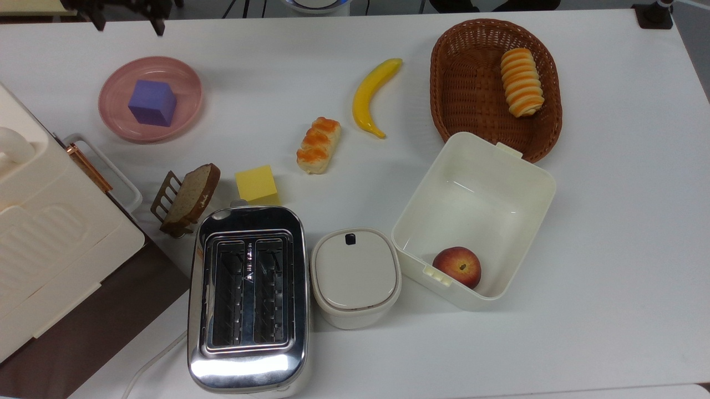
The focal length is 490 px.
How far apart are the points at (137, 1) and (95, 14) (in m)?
0.083
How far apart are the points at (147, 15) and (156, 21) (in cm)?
1.8
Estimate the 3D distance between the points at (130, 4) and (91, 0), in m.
0.052
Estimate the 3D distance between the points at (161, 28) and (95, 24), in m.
0.097
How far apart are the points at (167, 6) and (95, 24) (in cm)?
12.3
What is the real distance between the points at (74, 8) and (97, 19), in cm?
3.5
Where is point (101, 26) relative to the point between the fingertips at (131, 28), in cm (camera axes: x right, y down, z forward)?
-4.2, 0.0, -0.8
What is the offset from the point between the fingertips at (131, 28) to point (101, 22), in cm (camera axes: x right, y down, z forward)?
-4.2, -0.6, -0.7
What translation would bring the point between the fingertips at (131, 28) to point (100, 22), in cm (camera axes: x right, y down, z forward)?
-4.2, -0.5, -1.1
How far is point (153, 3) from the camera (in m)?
0.679
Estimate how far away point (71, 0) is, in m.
0.703
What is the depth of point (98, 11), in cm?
73.6
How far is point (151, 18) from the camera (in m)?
0.709
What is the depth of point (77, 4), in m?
0.704
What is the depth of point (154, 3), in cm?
67.9
